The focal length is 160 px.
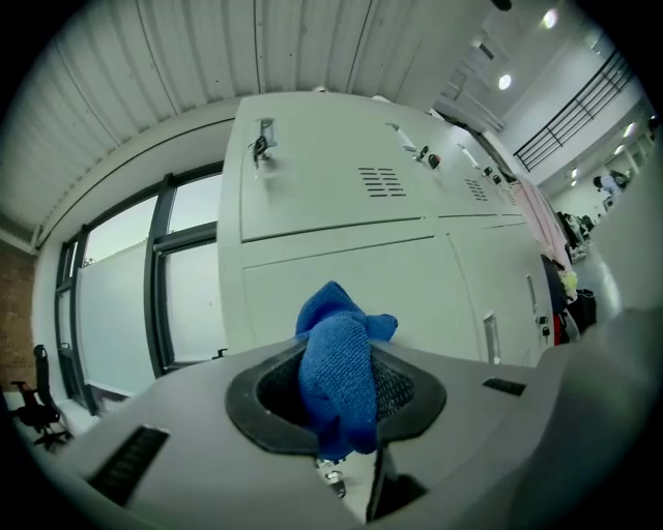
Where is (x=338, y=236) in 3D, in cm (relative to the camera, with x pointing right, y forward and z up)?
(0.7, 17.9, 3.2)

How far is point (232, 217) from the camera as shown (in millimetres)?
164

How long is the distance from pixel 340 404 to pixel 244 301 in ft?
0.409

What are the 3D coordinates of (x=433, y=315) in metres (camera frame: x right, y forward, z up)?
(0.127, 0.170, -0.065)

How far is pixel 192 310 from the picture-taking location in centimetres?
70.2

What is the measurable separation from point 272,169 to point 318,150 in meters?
0.082

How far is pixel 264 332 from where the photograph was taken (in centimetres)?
13.8

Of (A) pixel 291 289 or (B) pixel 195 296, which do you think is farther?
(B) pixel 195 296

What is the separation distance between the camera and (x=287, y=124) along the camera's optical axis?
0.753 feet

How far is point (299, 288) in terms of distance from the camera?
0.156m

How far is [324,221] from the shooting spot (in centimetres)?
18.2

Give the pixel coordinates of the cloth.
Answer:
[335,332]

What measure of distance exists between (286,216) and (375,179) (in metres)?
0.147

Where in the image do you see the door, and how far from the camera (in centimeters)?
(413, 291), 17.5 centimeters

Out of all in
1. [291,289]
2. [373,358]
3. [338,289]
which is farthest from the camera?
[291,289]

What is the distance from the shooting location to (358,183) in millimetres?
209

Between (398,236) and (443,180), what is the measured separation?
0.673ft

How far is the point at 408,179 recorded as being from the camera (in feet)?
0.765

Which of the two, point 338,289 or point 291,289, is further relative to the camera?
point 291,289
